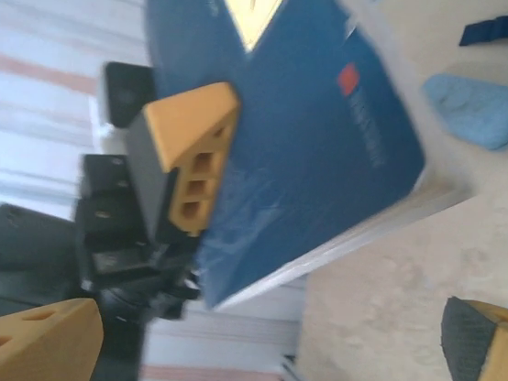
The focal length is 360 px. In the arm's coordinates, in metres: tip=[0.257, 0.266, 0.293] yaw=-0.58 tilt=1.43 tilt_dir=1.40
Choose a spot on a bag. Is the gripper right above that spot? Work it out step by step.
Bag: at (502, 28)
Where the gripper would land: right of the image
Gap right in the image ≈ -0.010 m
Gap up in the image ≈ 0.331 m
Image right, in the arm's axes = (cos(yaw), sin(yaw)) = (cos(-0.58), sin(-0.58)) = (0.836, -0.548)
Image up, in the arm's axes = (-sin(yaw), cos(yaw)) = (0.548, 0.836)
Move = gap right × image right + gap up × image up = -0.010 × (0.836, -0.548) + 0.331 × (0.548, 0.836) = (0.173, 0.282) m
Goal = tip + move = (0.257, 0.266) + (0.173, 0.282) = (0.430, 0.548) m
Length of the move = √(0.173² + 0.282²) = 0.331 m
Lined up (within 0.02 m)? 0.331 ≥ 0.02, so no
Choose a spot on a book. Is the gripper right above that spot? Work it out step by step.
Book: at (326, 125)
Where the gripper would land: right of the image
Gap right in the image ≈ 0.028 m (as if seen from straight overhead; perspective puts the point's pixel left of the landing spot)
Gap up in the image ≈ 0.047 m
Image right, in the arm's axes = (cos(yaw), sin(yaw)) = (cos(-0.58), sin(-0.58)) = (0.836, -0.548)
Image up, in the arm's axes = (-sin(yaw), cos(yaw)) = (0.548, 0.836)
Move = gap right × image right + gap up × image up = 0.028 × (0.836, -0.548) + 0.047 × (0.548, 0.836) = (0.049, 0.024) m
Goal = tip + move = (0.257, 0.266) + (0.049, 0.024) = (0.306, 0.290) m
Length of the move = √(0.049² + 0.024²) = 0.055 m
Lined up (within 0.02 m)? 0.055 ≥ 0.02, so no
